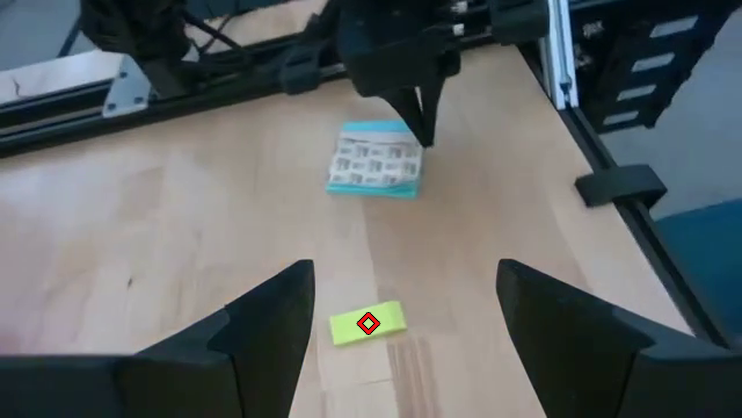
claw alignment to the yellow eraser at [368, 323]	left 0.014 meters, down 0.101 meters
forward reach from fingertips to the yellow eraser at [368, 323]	0.116 meters
